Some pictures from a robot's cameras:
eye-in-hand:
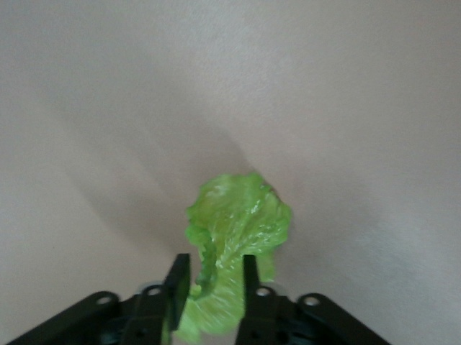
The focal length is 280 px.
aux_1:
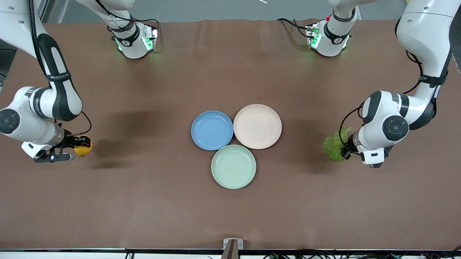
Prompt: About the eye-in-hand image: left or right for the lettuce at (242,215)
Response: For the lettuce at (242,215), it's right.

